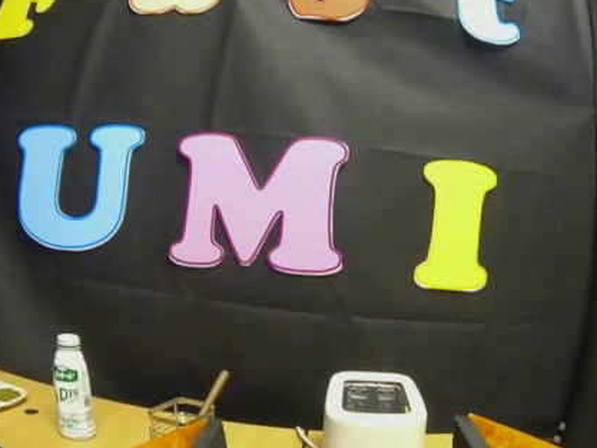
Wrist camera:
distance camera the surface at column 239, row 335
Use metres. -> 0.968 m.
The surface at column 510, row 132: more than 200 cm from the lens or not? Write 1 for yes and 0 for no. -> 0
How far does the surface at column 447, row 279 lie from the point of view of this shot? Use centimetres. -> 93.3 cm.
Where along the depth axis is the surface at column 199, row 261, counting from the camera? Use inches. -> 38.5 in.
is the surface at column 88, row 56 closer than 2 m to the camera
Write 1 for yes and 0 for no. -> 1
